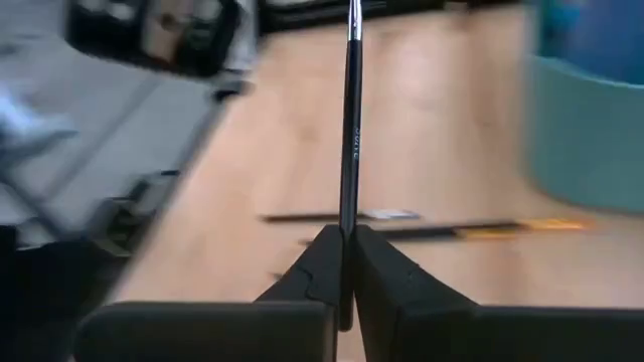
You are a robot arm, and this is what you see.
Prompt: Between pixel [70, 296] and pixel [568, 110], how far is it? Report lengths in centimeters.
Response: 44.2 cm

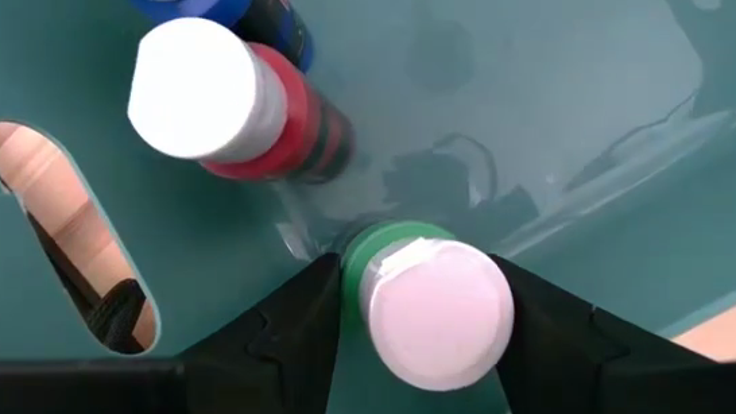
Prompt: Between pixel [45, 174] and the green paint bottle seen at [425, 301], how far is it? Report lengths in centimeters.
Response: 19.7 cm

